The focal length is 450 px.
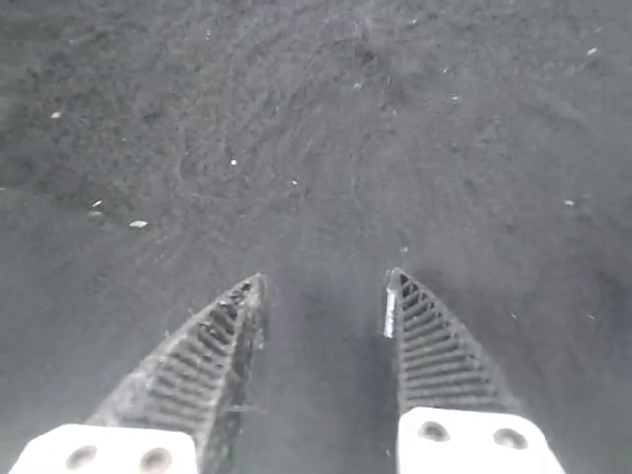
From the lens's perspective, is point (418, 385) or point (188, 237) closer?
point (418, 385)

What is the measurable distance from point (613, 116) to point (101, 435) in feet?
0.519

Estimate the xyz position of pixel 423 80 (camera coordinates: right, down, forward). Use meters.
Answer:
(0.034, -0.045, 0.136)

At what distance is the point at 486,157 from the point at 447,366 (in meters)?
0.072

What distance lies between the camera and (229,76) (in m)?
0.134

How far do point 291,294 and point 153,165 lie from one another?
0.190 feet

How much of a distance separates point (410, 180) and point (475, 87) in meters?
0.034

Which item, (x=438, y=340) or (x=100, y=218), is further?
(x=100, y=218)

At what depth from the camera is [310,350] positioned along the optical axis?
14.2 cm

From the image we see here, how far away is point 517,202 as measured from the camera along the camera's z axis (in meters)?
0.139

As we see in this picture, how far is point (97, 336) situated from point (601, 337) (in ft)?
0.523

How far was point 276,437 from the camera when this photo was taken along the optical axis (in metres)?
0.144

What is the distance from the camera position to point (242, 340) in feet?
0.345

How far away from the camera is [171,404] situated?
85 mm

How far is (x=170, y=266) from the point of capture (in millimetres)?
139

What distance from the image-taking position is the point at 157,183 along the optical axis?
137 millimetres

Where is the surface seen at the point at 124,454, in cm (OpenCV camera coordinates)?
(-2.9, 3.6, 7.1)

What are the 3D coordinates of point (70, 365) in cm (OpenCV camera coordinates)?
(-7.5, 4.3, 14.2)

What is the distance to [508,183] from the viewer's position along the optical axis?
139mm
